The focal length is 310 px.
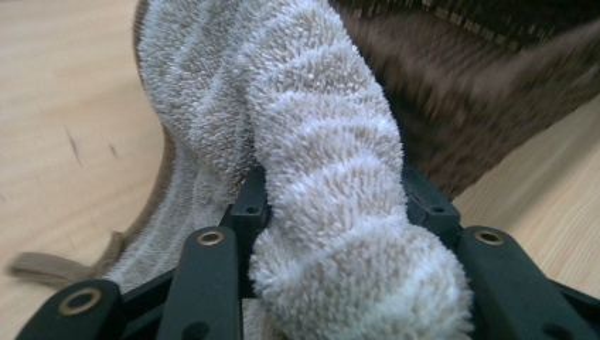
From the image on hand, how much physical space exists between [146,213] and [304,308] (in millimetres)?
152

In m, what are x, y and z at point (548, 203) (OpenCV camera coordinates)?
(0.187, 0.025, 0.230)

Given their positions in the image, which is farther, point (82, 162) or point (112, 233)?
point (82, 162)

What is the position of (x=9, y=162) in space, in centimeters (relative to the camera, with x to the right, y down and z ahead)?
(-19.0, -0.5, 19.9)

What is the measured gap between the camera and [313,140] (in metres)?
0.077

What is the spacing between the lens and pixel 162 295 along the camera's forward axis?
69mm

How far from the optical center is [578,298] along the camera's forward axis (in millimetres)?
63

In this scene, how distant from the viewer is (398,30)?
0.374 meters

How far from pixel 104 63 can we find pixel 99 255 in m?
0.202

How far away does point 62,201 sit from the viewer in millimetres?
184

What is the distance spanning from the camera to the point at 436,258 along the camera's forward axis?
0.206 feet

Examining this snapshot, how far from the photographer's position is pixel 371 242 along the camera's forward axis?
6.2 centimetres

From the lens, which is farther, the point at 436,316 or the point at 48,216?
the point at 48,216

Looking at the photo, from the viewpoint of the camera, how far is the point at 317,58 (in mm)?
88

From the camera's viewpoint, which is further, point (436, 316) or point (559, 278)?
point (559, 278)

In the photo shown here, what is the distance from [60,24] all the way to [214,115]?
0.329 m

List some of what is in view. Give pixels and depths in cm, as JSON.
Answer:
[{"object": "rolled cream terry towel", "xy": [319, 163], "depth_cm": 7.5}]

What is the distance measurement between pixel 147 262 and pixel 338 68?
137 mm
